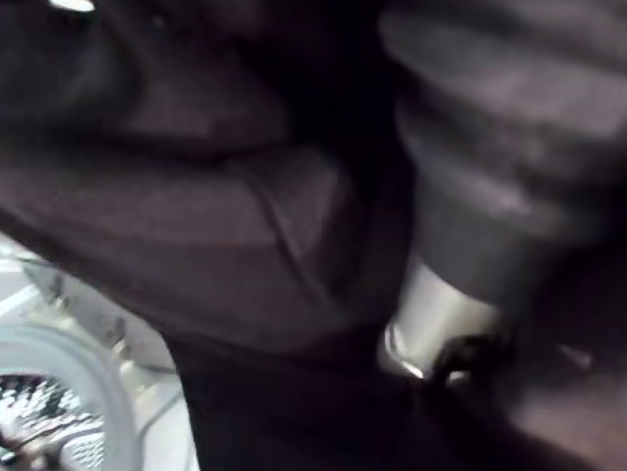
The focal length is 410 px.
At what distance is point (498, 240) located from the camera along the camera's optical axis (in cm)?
6.2

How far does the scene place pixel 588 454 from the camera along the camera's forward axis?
5.7 cm

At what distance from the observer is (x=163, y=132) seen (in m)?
0.084

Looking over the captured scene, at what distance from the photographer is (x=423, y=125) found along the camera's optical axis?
6.2 centimetres

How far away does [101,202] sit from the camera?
0.280 ft

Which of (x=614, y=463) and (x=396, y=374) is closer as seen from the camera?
(x=614, y=463)

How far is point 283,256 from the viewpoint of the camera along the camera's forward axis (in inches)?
3.25

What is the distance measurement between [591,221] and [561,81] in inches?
0.84

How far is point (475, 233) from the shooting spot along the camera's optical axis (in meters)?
0.063

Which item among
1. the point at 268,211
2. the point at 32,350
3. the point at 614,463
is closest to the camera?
the point at 614,463

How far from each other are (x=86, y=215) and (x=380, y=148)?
0.060 meters

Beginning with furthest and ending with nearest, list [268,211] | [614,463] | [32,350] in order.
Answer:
[32,350] → [268,211] → [614,463]

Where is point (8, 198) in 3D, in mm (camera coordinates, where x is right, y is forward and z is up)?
(-59, 89, 7)

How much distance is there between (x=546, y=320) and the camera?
0.215 ft

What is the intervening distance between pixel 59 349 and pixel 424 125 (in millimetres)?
539

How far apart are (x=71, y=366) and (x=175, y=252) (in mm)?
482

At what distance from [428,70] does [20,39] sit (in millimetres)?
84

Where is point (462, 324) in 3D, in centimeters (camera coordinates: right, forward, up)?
(2.8, 7.5, -1.7)

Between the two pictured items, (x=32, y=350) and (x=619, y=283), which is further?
(x=32, y=350)

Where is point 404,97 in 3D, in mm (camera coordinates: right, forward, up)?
(15, 64, 22)

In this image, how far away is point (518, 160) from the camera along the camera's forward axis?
5.5cm

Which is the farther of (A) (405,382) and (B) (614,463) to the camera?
(A) (405,382)
